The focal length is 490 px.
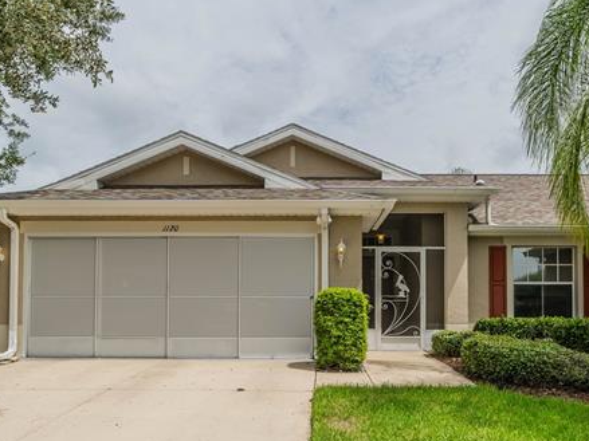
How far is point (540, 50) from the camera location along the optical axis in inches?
298

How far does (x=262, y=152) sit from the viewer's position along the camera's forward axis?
47.0 feet

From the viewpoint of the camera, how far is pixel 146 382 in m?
7.67

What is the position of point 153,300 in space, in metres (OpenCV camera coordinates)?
(-2.93, 1.81, 10.43)

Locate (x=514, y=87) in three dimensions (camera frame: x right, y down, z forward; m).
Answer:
(3.57, -2.04, 8.03)

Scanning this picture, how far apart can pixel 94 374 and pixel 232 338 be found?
277 cm

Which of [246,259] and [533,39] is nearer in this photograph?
[533,39]

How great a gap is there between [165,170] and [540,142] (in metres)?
8.23

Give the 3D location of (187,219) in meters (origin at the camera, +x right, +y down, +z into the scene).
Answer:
(-2.20, 0.10, 10.59)

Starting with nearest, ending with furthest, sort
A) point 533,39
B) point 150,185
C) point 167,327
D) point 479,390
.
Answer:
1. point 479,390
2. point 533,39
3. point 167,327
4. point 150,185

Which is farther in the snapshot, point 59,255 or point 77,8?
point 59,255

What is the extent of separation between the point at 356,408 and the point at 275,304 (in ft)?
15.3

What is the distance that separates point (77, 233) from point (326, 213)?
17.5 feet

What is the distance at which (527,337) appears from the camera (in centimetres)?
988

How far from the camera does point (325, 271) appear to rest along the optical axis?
33.1 feet

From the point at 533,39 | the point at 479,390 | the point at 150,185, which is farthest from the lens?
the point at 150,185

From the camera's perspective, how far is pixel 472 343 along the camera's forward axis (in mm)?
7961

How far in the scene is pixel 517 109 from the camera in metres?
8.00

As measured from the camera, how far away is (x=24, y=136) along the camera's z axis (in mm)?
17503

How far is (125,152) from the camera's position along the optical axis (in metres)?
12.0

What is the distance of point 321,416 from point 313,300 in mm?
4345

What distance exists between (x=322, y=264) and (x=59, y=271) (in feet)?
18.3
